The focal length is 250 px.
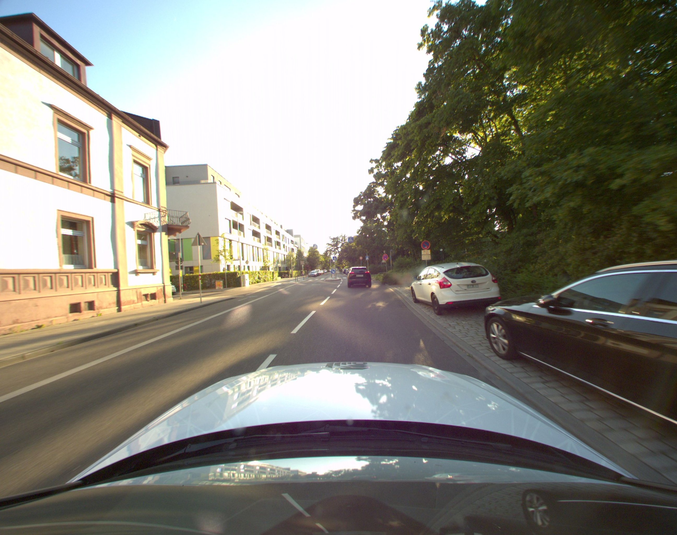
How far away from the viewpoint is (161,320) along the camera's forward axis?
374 inches

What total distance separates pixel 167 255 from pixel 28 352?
1036 cm

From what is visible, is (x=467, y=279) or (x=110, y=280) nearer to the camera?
(x=467, y=279)

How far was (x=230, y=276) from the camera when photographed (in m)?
29.3

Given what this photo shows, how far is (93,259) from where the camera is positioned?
34.9 feet

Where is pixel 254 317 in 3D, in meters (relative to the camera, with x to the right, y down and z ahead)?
(-2.92, 1.68, 8.35)

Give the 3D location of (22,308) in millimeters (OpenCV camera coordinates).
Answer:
(-10247, 1330, 8102)

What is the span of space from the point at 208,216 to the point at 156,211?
2081cm

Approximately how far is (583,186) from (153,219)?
17857 millimetres

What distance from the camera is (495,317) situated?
159 inches

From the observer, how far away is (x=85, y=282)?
1025cm

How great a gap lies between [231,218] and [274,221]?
36.9 metres

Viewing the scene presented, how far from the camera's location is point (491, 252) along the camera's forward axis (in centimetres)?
924

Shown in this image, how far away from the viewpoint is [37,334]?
7.71 meters

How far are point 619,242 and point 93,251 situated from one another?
55.5 feet

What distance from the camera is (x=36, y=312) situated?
8432mm

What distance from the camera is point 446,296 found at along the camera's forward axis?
7.00 m

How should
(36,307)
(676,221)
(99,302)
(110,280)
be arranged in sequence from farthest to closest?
(110,280) > (99,302) > (36,307) > (676,221)

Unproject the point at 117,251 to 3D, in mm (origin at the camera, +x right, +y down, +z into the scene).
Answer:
(-10538, -673, 11799)

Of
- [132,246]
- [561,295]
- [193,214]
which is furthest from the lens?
[193,214]

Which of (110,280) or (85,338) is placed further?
(110,280)

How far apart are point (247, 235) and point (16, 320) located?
38.7 m

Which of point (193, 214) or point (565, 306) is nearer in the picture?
point (565, 306)
